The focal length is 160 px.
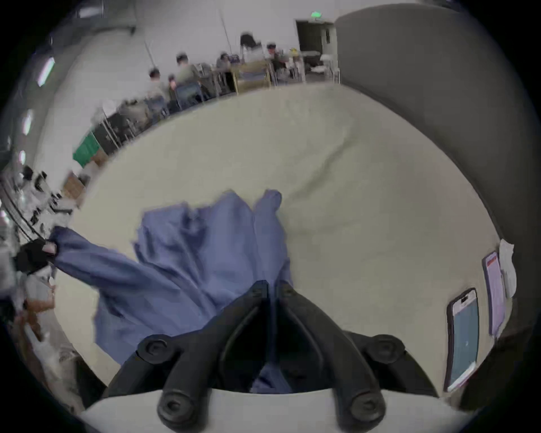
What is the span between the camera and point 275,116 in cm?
47.6

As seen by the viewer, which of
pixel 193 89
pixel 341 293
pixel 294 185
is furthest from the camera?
pixel 193 89

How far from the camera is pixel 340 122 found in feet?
1.30

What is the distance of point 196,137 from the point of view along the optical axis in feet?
1.65

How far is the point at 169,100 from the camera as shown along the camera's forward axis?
2197 millimetres

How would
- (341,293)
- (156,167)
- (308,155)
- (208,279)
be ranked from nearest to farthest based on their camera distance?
1. (341,293)
2. (208,279)
3. (308,155)
4. (156,167)

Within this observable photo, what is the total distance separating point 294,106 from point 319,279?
610 millimetres

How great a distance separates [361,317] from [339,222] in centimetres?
13.3

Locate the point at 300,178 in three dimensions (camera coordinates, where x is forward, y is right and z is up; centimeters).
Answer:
(28.1, 5.5, 6.8)

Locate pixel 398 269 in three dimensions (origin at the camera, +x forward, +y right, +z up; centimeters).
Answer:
(16.3, 17.2, -7.0)

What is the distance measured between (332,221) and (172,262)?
0.838 feet

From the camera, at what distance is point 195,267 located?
216 millimetres

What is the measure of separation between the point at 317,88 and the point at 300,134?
2.197 ft

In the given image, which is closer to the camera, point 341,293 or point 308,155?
point 341,293

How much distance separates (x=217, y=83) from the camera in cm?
236.6

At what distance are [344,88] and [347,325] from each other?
1.12m

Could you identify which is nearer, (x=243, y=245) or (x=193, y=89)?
(x=243, y=245)

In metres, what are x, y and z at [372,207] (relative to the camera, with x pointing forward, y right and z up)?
(0.223, 0.162, 0.014)

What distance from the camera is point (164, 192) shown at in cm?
34.5

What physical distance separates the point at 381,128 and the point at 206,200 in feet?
1.70

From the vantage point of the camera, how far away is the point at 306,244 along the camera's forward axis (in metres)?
0.21

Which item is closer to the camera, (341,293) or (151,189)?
(341,293)

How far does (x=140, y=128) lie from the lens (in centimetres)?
247.2
